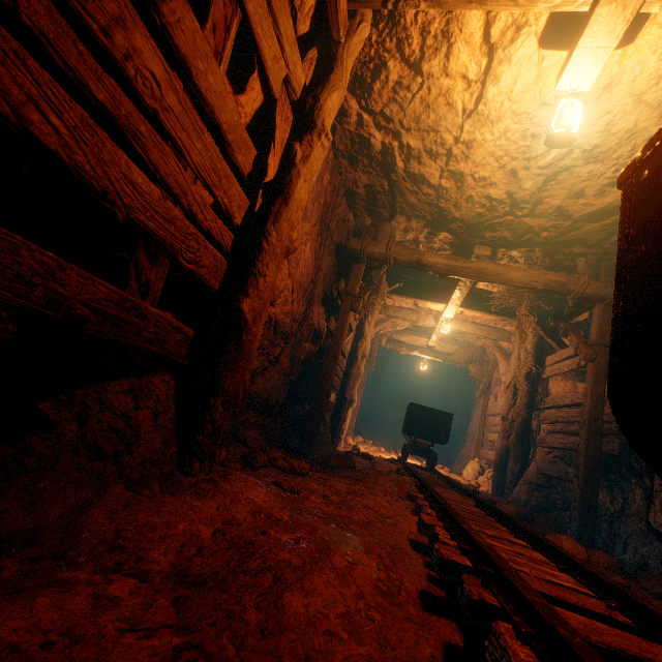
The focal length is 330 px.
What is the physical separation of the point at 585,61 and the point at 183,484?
4.39 m

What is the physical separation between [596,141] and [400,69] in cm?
236

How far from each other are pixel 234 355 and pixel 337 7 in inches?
115

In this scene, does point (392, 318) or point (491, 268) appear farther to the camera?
point (392, 318)

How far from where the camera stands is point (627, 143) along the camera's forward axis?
3.70 metres

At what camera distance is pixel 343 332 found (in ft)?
20.2

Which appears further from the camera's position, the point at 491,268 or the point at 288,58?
the point at 491,268

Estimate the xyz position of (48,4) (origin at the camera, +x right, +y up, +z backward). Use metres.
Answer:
(-0.91, 1.05, -1.06)

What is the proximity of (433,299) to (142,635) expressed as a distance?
8.22 meters

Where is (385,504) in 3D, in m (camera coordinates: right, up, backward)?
(0.55, -1.76, -3.35)

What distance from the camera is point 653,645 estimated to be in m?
1.33

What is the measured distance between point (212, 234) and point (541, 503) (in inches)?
299

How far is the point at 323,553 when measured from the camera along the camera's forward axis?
5.85 feet

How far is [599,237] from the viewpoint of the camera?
17.0ft

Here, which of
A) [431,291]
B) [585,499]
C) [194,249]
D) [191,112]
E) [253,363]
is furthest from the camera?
[431,291]

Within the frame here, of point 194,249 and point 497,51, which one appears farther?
point 497,51

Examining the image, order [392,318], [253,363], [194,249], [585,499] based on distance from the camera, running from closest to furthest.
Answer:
[194,249] < [253,363] < [585,499] < [392,318]

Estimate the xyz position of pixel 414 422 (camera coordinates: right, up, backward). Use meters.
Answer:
(2.02, -2.22, -8.02)

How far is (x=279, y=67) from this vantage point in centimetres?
238

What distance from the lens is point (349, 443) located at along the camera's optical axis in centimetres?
951

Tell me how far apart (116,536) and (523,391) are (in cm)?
827

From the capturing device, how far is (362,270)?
6391 millimetres

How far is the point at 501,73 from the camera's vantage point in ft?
11.2
